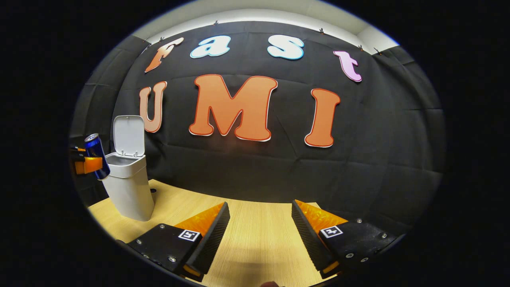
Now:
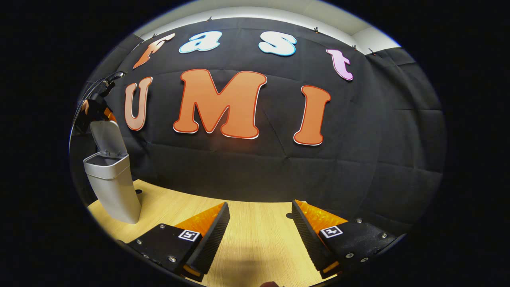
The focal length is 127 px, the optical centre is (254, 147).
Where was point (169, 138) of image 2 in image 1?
[184, 140]
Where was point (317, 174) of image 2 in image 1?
[327, 176]
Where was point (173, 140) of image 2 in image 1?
[189, 142]
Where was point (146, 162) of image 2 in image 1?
[162, 163]
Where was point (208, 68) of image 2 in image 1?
[221, 73]
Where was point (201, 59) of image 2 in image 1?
[213, 64]
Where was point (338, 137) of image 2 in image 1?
[348, 139]
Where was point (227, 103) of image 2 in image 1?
[240, 107]
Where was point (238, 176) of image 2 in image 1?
[251, 177]
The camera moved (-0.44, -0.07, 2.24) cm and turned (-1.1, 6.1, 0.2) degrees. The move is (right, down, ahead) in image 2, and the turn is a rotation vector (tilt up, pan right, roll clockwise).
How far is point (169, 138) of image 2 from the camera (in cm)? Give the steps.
Same point in image 1: (184, 140)
Lens distortion: too large to triangulate
Depth by eye ≈ 47.8 cm
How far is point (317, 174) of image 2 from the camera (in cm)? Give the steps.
Same point in image 1: (327, 176)
Lens distortion: too large to triangulate
Depth by eye ≈ 57.6 cm
